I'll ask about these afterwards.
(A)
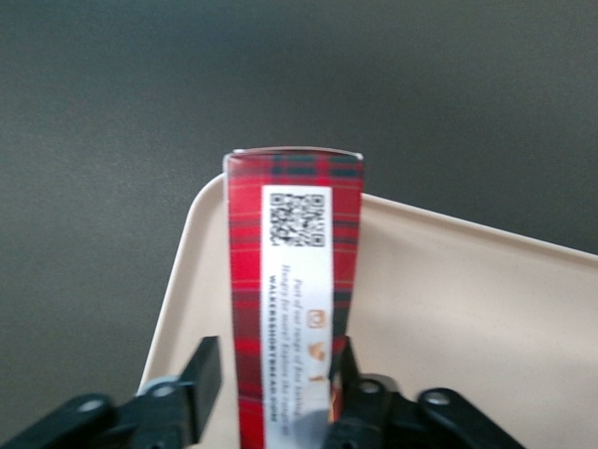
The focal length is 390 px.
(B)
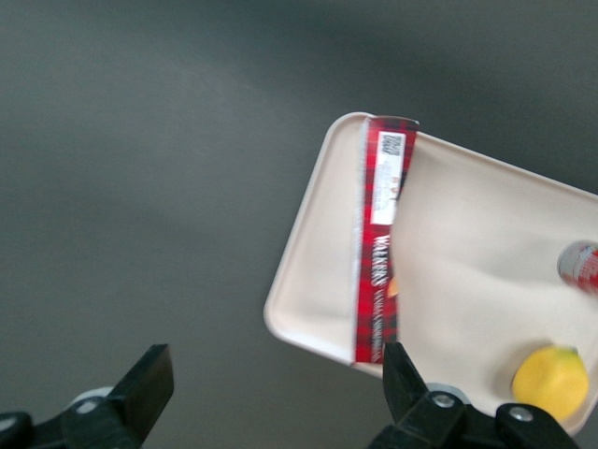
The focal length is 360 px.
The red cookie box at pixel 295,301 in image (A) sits 11 cm from the camera.
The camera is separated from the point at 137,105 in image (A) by 21 cm.
